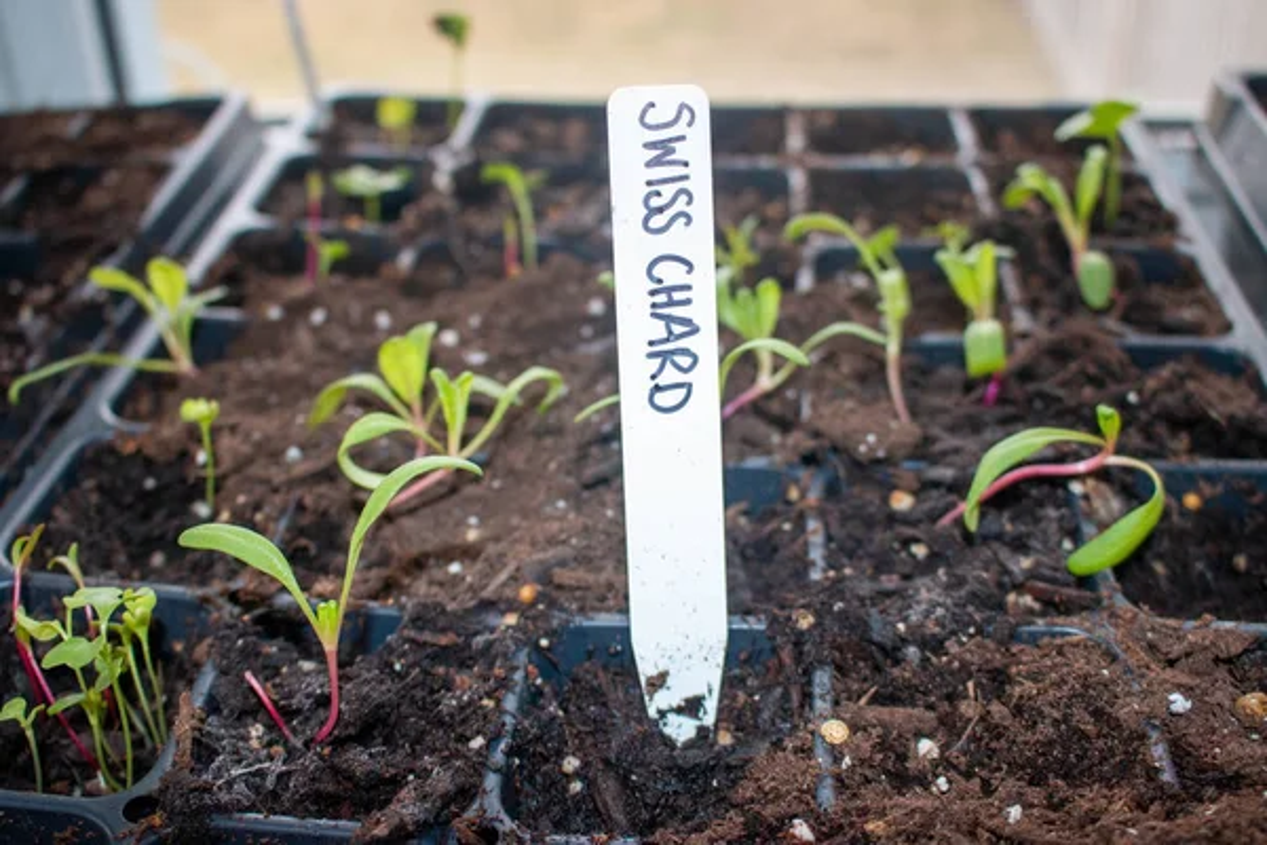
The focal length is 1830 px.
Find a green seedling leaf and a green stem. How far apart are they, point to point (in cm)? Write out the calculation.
Green seedling leaf: at (1012, 459), depth ≈ 31.3 cm
Green stem: at (157, 689), depth ≈ 31.1 cm
Gap in the image plane ≈ 15.1 cm
Depth gap = 31.3 − 31.1 = 0.2 cm
Total distance = √(gap in the image plane² + depth gap²) = √(15.1² + 0.2²) = 15.1 cm
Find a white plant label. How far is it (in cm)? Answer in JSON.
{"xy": [672, 396], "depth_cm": 27.8}
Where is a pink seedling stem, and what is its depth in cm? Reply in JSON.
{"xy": [39, 674], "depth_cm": 30.4}
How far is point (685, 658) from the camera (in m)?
0.29
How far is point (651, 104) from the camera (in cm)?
27.0
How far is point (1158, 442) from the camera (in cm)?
35.2
